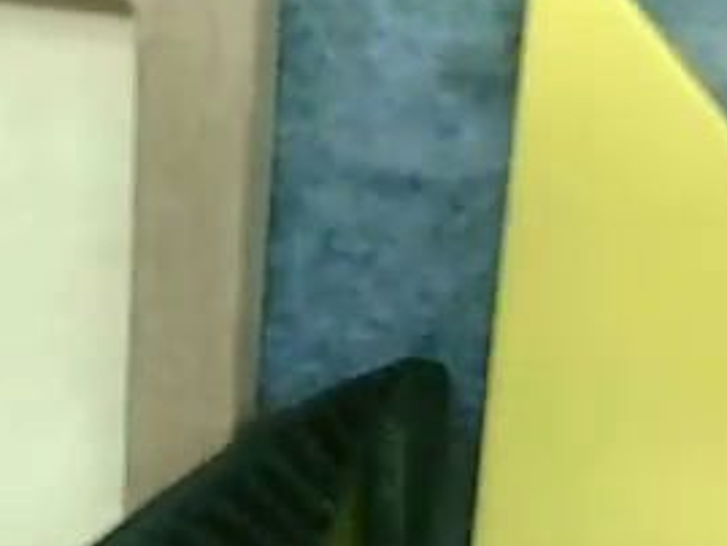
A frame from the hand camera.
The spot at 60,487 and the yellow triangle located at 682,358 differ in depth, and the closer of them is the yellow triangle located at 682,358.
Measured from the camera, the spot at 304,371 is 11.8 cm away.
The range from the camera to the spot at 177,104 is 10.0 cm.
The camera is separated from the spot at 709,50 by 10.0 cm.
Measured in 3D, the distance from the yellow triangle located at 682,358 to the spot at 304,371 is 3.6 cm.
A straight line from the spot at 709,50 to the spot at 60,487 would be 7.4 cm long.
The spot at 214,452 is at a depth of 11.2 cm.
